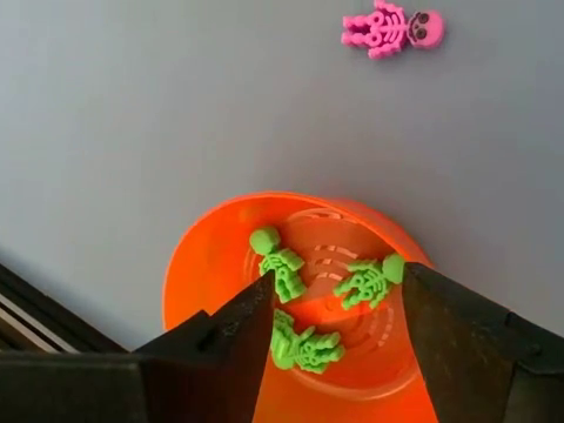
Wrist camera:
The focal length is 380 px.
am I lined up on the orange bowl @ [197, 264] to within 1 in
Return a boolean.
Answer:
false
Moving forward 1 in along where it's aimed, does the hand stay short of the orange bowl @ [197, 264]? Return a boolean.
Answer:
true
